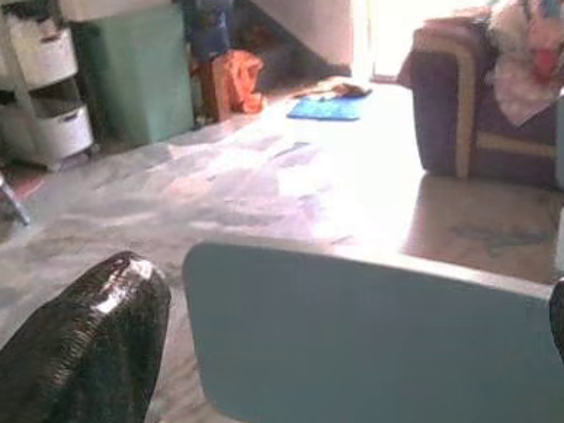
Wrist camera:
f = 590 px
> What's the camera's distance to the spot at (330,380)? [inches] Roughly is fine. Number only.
20
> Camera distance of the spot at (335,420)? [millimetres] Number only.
530
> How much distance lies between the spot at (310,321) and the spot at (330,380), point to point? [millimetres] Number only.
58
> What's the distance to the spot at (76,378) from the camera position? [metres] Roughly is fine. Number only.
0.07
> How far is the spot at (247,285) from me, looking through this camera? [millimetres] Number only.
528
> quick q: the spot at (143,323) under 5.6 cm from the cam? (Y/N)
N
